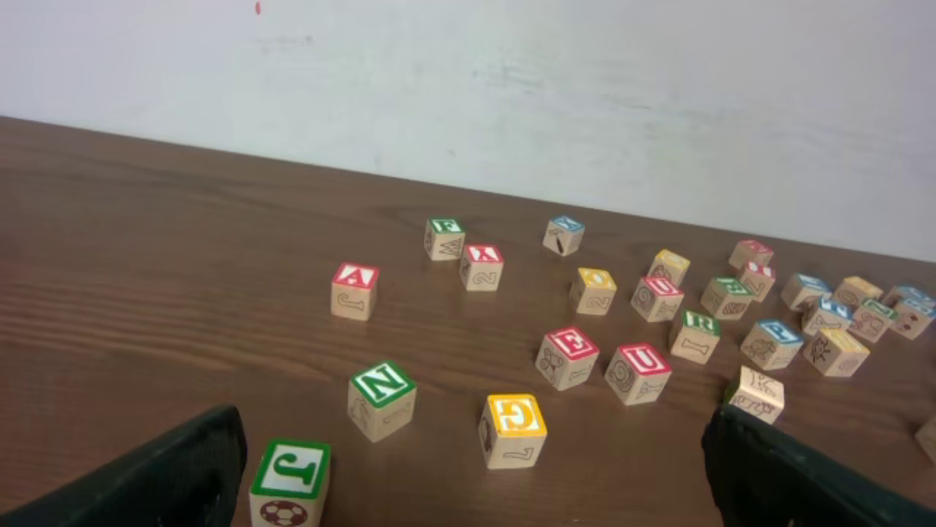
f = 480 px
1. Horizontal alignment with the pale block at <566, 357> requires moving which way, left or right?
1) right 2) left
1
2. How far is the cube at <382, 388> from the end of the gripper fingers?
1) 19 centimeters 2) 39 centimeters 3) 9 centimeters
1
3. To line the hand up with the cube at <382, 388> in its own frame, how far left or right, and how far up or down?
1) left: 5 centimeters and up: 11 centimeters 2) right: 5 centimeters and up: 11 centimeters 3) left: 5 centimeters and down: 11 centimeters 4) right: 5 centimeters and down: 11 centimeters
3
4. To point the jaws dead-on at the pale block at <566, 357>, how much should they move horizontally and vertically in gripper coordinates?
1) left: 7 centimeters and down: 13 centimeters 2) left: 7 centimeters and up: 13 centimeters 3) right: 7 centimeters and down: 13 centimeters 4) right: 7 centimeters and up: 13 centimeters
3
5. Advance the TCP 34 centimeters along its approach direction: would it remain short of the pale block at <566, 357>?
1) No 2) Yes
1
